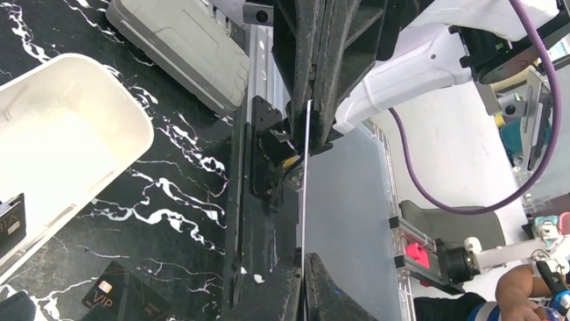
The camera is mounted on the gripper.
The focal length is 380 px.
Query: Cutting the print down the middle and keeping only the left piece, would you still have most of the white tray at (50, 135)?
Result: Yes.
Query: If someone blew on the white tray at (50, 135) from the side facing away from the middle of the photo, which way would it drift in the image, left or right?
Result: Right.
